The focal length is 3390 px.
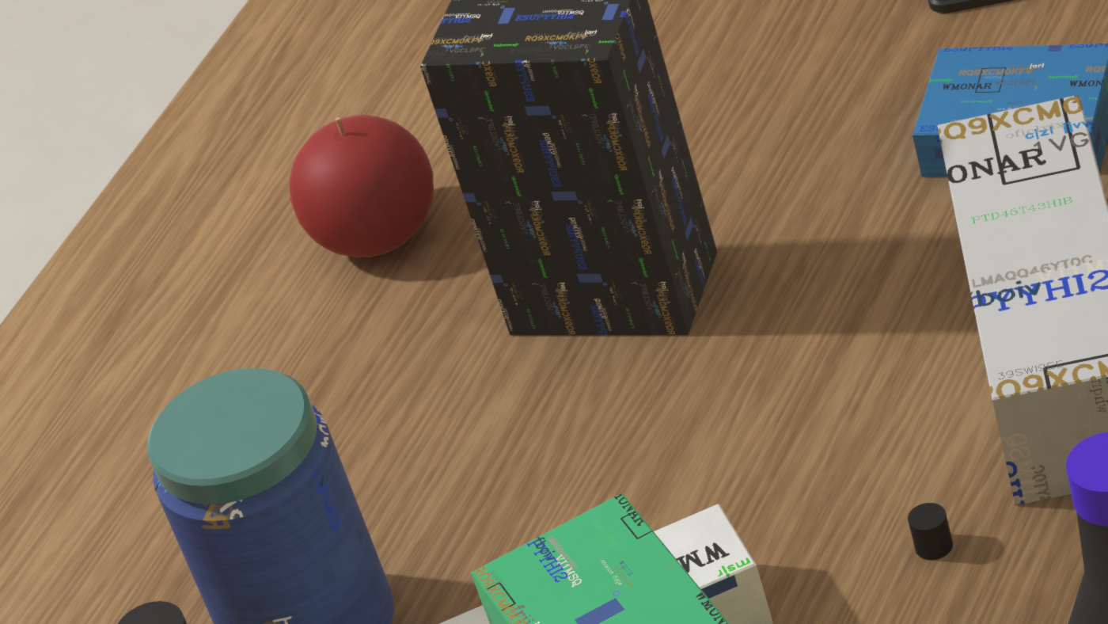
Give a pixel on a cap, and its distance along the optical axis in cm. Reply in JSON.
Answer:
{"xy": [930, 530], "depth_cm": 148.2}

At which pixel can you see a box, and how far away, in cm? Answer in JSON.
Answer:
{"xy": [1035, 279], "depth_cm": 151.8}

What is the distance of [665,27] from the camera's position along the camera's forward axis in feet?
6.072

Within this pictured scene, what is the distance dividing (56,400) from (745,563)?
434 mm

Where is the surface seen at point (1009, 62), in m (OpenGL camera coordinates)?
(0.229, 0.125, -1.705)

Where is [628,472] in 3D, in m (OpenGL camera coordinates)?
(0.035, -0.075, -1.586)

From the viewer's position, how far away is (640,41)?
1585 mm

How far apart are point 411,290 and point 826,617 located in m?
0.344

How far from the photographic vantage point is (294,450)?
1455mm

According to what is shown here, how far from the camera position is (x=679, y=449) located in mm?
1589

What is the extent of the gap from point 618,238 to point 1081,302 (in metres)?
0.237

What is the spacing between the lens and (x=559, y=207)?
1.614 m

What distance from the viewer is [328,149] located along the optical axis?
67.84 inches

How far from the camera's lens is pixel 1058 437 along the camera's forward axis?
1.481 meters

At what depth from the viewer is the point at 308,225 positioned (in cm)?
173.3

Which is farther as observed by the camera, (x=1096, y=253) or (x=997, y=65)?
(x=997, y=65)

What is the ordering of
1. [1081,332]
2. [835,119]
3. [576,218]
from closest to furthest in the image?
[1081,332] → [576,218] → [835,119]

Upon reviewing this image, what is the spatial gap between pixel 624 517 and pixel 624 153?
31.4 cm

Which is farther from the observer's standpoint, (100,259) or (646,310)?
(100,259)
